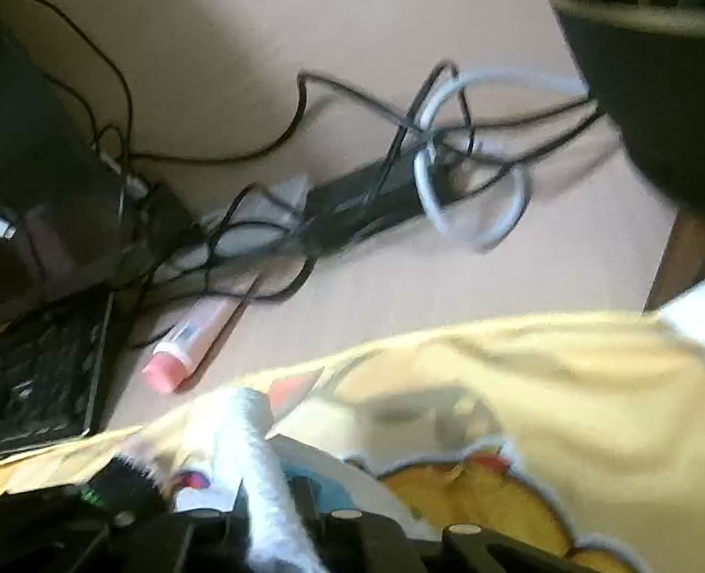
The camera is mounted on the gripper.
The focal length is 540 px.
farther from camera (the spot at pixel [109, 19] vs the spot at pixel [574, 356])	the spot at pixel [109, 19]
sensor-to-spot at pixel [583, 285] distance	11.1 in
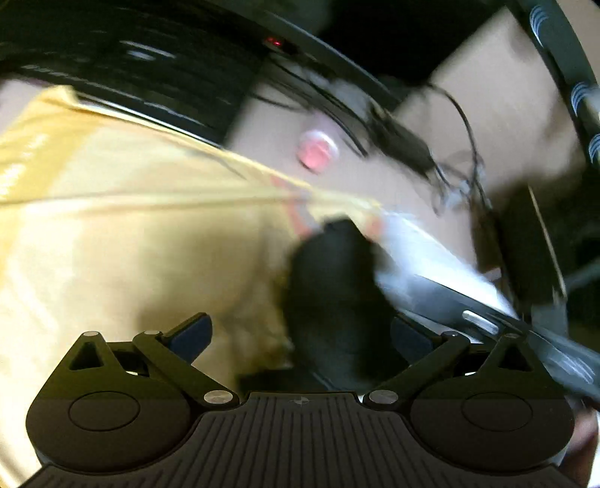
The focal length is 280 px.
farther from camera (the spot at pixel [382, 172] vs the spot at pixel [159, 42])	the spot at pixel [382, 172]
sensor-to-spot at pixel [265, 285] distance	8.0 in
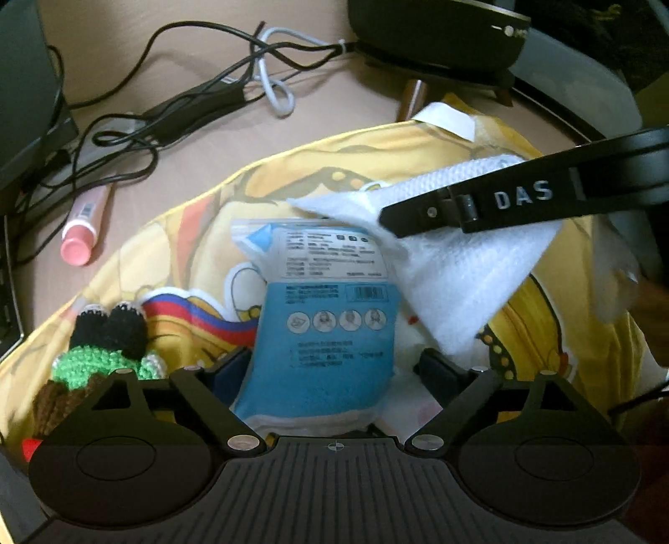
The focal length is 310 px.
farther from camera (the spot at pixel [128, 386] vs the spot at pixel [500, 71])	the spot at pixel [500, 71]
sensor-to-spot at pixel [272, 140] distance	10.9 in
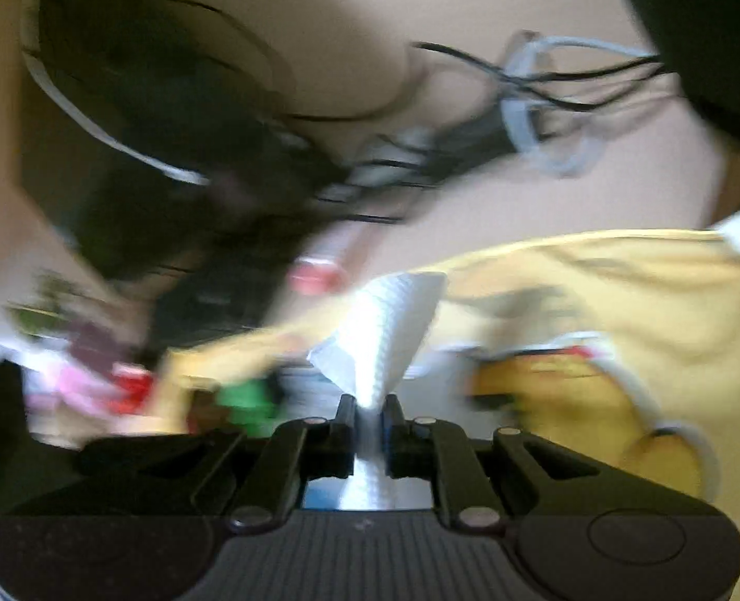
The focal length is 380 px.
farther from camera (the spot at pixel [526, 213] vs the spot at pixel [331, 307])	the spot at pixel [331, 307]
sensor-to-spot at pixel [563, 100] distance	8.5 in
